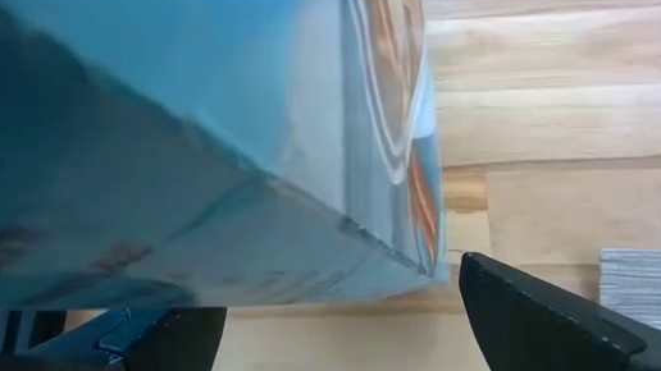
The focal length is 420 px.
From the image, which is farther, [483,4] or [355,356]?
[483,4]

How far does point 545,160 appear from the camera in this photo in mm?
205

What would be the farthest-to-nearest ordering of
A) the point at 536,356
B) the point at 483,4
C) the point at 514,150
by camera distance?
1. the point at 483,4
2. the point at 514,150
3. the point at 536,356

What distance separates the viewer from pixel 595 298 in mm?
184

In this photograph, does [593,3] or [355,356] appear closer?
[355,356]

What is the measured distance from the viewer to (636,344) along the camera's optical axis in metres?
0.06

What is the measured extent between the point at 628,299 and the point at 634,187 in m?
0.05

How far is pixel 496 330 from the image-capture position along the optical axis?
91mm

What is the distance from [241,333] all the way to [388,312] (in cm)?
6.9

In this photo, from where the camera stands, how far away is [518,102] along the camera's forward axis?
216mm

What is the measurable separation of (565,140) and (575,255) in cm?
5.6

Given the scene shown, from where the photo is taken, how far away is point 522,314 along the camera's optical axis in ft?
0.27

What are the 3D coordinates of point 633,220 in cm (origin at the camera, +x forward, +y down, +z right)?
(19.3, 1.6, 13.7)

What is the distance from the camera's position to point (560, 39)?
22.5 cm

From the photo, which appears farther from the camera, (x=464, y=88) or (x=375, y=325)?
(x=464, y=88)

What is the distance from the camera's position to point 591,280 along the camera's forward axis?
186 millimetres

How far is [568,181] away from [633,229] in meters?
0.03

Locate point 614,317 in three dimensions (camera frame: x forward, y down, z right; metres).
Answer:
(0.071, 0.022, 0.047)

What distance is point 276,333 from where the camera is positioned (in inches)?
7.41

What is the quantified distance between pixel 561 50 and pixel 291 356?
205 millimetres

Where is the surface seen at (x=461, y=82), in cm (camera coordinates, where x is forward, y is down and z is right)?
(22.2, -5.4, 6.8)

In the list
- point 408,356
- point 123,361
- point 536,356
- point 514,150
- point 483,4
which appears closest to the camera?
point 123,361

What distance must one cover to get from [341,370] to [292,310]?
34 mm
